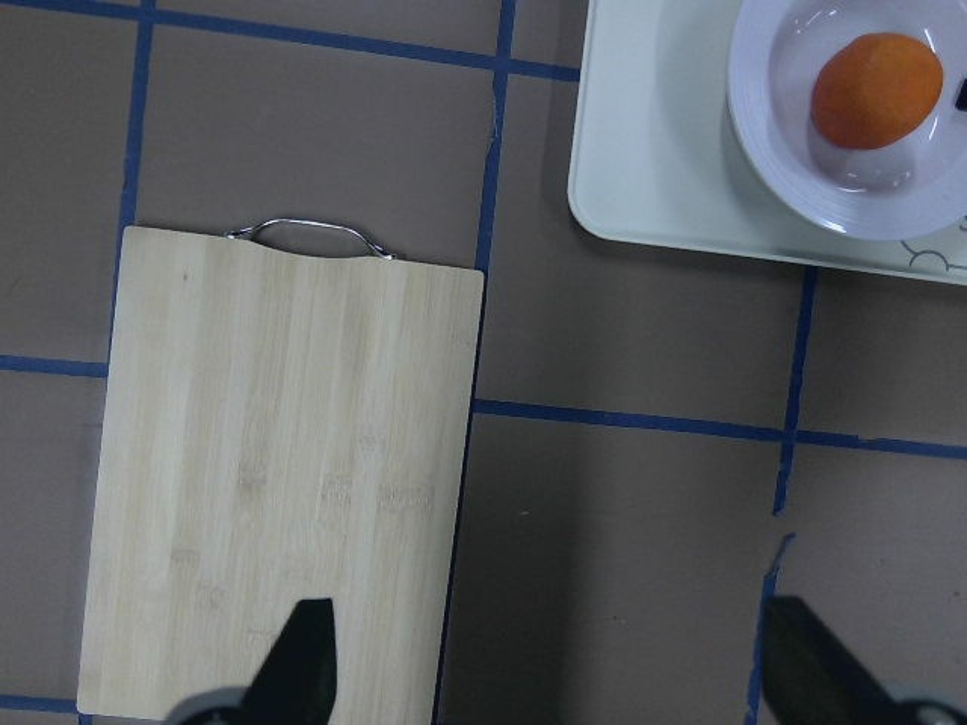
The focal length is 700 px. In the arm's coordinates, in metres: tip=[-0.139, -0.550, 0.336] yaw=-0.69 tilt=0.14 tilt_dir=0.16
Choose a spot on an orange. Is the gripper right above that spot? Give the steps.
Orange: pixel (878, 89)
Going straight down, the gripper lands at: (465, 443)
Offset right in the picture ≈ 0.260 m
Offset up in the picture ≈ 0.224 m
Picture right, in the arm's axes = (cos(yaw), sin(yaw)) = (cos(-0.69), sin(-0.69)) = (0.771, -0.637)
Picture up, in the arm's axes = (-sin(yaw), cos(yaw)) = (0.637, 0.771)
Move = offset right · picture right + offset up · picture up = 0.260 · (0.771, -0.637) + 0.224 · (0.637, 0.771) = (0.343, 0.007) m
Goal = tip + move = (-0.139, -0.550) + (0.343, 0.007) = (0.204, -0.543) m
Distance to move = √(0.343² + 0.007²) = 0.343 m
Lined up (within 0.02 m)? 0.343 ≥ 0.02, so no
